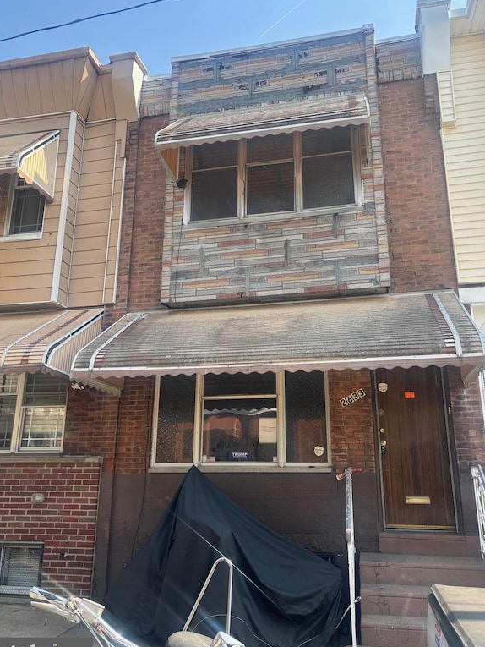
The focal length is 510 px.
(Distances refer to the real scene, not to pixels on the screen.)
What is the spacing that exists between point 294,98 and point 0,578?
26.4 feet

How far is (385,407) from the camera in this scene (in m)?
6.71

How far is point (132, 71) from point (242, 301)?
14.0 ft

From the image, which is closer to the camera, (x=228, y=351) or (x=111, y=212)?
(x=228, y=351)

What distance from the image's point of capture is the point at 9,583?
6944 mm

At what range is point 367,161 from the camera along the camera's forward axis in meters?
7.18

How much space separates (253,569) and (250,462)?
1.79m

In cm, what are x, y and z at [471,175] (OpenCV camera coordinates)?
(317, -205, 700)

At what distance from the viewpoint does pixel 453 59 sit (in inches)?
292

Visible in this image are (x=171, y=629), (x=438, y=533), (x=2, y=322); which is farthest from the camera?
(x=2, y=322)

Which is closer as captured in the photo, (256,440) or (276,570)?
(276,570)

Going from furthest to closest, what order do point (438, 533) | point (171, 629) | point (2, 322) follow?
point (2, 322), point (438, 533), point (171, 629)

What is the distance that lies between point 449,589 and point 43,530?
5.40 metres

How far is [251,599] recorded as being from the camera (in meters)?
4.99

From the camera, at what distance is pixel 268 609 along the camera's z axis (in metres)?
5.07

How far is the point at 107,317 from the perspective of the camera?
7525mm

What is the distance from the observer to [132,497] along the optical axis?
6867 mm

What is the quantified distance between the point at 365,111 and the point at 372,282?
2183mm

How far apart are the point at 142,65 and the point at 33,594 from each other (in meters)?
8.15

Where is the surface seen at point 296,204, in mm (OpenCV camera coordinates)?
(779, -1730, 7346)

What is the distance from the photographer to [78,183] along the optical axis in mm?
8239

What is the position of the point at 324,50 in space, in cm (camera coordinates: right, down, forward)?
(126, -421, 777)

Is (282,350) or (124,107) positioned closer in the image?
(282,350)
